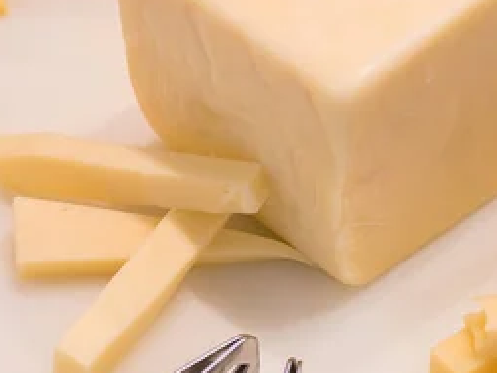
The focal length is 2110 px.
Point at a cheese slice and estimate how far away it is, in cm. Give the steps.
Location: (111, 241)
Endpoints: (16, 237), (304, 261)
Apparent size = √((304 − 16)² + (261 − 237)²) = 289 px
Actual size ≈ 8.5 cm
Distance from the camera = focal length × actual size / apparent size = 2110 × 8.5 / 289 = 62.1 cm
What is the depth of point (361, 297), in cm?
62.2
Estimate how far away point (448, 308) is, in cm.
61.8
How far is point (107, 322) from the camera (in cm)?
59.7
